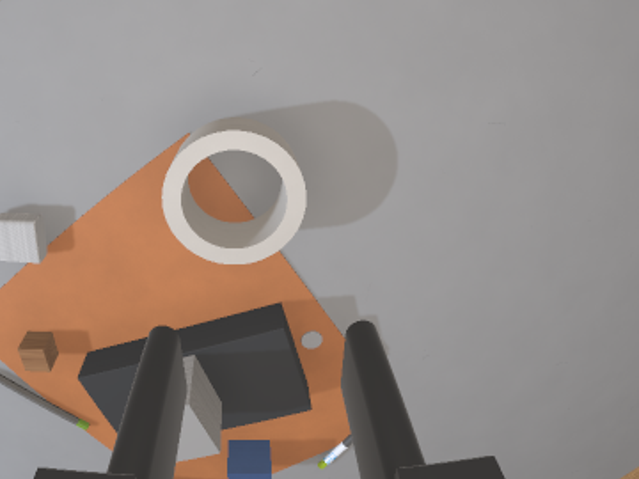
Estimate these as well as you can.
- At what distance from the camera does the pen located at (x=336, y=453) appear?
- 522 mm
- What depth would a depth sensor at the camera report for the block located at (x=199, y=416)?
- 346 mm
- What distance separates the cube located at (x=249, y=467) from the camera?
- 468 mm
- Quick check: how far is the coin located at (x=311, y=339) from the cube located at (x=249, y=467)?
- 172 mm
